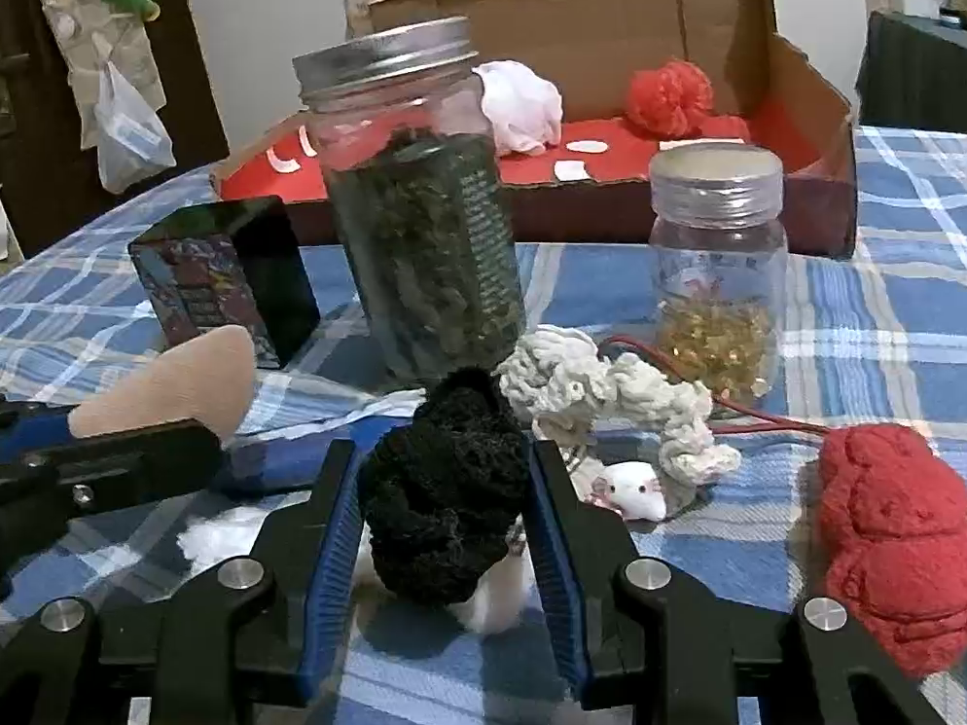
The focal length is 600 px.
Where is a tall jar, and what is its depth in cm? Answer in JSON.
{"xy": [403, 134], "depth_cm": 16.3}
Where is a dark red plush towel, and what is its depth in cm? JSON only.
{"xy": [911, 565], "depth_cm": 8.5}
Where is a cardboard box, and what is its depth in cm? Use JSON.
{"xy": [587, 24], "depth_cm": 45.0}
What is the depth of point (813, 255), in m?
0.239
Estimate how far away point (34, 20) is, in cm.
110.4
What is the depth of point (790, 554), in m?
0.124
